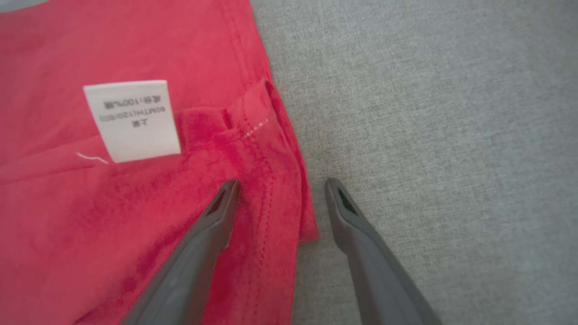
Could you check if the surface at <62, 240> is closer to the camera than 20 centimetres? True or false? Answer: true
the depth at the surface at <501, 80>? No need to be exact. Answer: about 10 centimetres
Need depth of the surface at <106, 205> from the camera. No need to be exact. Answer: about 11 centimetres
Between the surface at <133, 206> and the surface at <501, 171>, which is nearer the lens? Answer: the surface at <501, 171>
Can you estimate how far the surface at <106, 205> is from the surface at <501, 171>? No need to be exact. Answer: about 19 centimetres
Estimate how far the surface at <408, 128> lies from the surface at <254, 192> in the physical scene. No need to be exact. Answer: about 8 centimetres
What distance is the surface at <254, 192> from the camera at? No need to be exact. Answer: about 10 centimetres
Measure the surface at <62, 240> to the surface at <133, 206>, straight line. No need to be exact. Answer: about 5 centimetres
